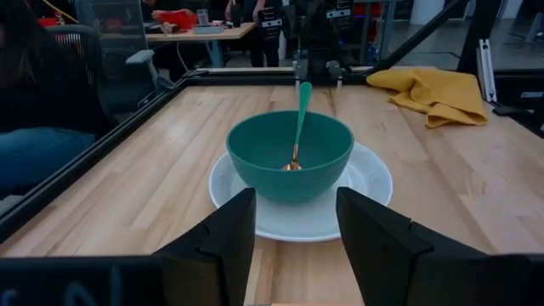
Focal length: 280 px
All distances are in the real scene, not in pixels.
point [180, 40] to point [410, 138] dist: 200.8 centimetres
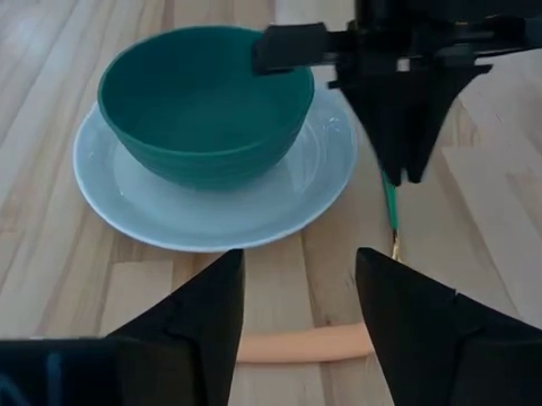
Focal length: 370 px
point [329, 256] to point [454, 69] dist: 14.2 centimetres
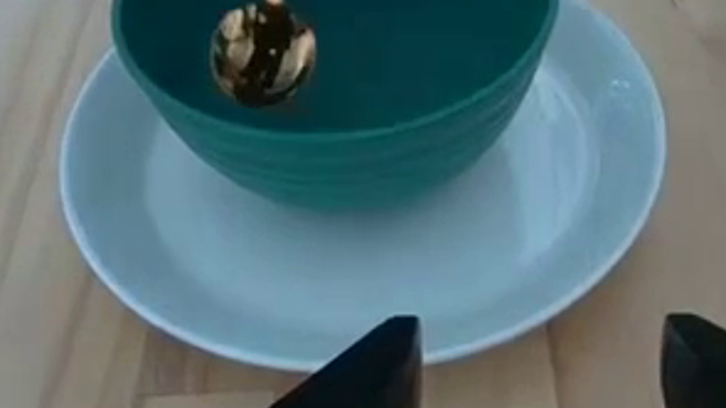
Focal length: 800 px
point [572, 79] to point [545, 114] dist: 2.1 centimetres
